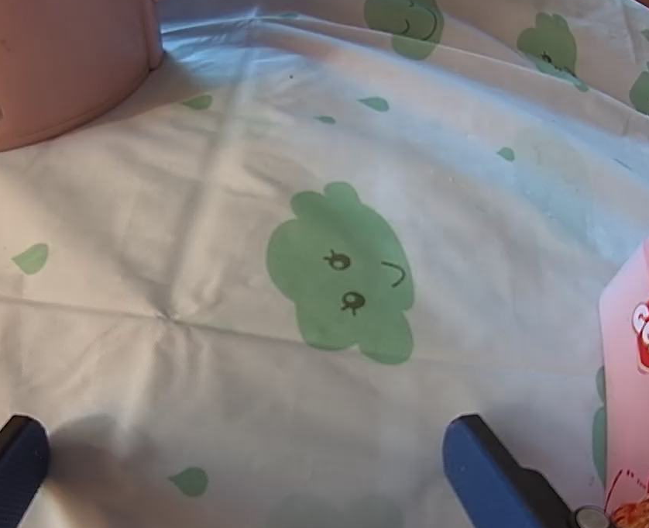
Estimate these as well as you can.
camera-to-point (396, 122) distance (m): 0.196
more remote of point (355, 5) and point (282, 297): point (355, 5)
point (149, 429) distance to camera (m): 0.104
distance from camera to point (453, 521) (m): 0.102
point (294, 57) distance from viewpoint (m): 0.216
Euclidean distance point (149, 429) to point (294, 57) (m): 0.182
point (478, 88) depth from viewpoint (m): 0.220
